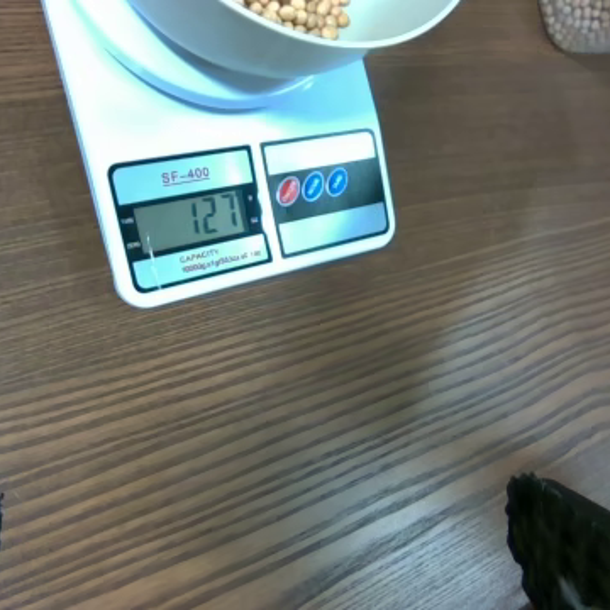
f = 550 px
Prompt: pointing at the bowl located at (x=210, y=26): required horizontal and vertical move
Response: Left: 19 mm and up: 76 mm

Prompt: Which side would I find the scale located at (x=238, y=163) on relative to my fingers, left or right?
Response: Left

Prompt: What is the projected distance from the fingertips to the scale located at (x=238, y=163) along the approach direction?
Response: 185 mm

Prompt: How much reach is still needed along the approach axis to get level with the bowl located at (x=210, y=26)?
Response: 136 mm

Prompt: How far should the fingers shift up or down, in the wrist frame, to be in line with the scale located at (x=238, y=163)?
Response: Up: 20 mm

